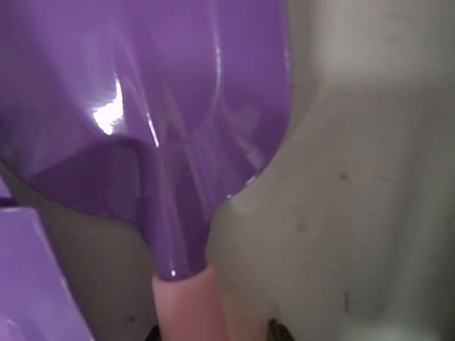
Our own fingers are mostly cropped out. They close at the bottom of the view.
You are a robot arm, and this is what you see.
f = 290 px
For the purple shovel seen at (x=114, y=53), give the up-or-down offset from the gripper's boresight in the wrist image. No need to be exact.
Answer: Up by 0.08 metres
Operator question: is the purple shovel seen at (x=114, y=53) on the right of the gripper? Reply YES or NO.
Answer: NO
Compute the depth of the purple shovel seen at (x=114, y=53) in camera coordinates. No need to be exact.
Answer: 0.06 metres
